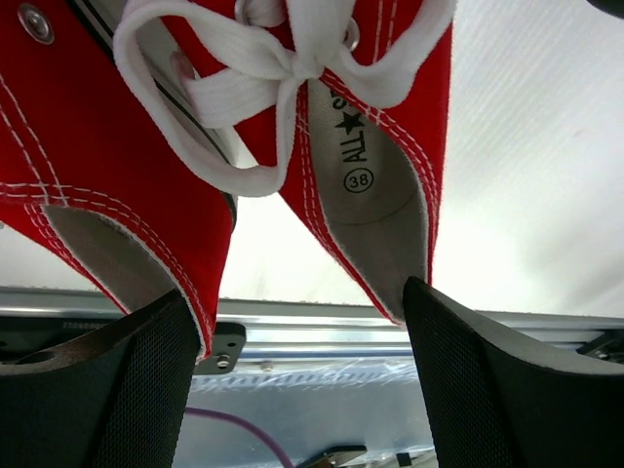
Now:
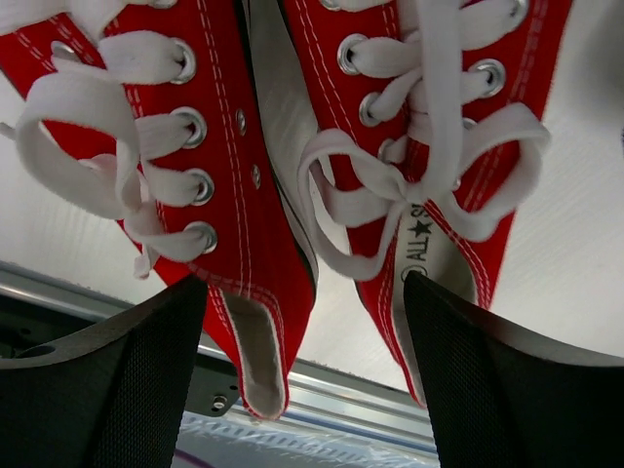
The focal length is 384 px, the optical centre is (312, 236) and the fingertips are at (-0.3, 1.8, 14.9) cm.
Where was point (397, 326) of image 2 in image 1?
[340, 241]
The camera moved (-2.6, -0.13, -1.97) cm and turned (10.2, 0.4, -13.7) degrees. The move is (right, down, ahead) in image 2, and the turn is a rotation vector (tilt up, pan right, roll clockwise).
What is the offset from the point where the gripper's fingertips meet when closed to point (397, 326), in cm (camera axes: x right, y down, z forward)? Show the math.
Same point in image 1: (340, 241)
Lens distortion: small
Corrected for the turn = (340, 241) rotated by (-10.2, -0.4, 13.7) degrees = (328, 316)
Disparity in x = 328 - 397 = -69 px
Pixels from centre = 328 - 312 = 16 px
Depth = (focal length * move right - pixels from centre * move ahead) / disparity = (384 * (-2.6) - 16 * (-1.97)) / (-69) = (-998.4 - (-31.52)) / (-69) = -966.88 / (-69) = 14.0 cm
Right of the camera = (x - centre x) * depth / focal length = (397 - 312) * 14.0 / 384 = 3.1 cm
Down from the camera = (y - centre y) * depth / focal length = (326 - 236) * 14.0 / 384 = 3.3 cm
Offset = (right, down, depth) - fingertips = (3.1, 3.3, 14.0) - (-0.3, 1.8, 14.9) = (3.4, 1.5, -0.9) cm
Is that point where the fingertips would close? maybe
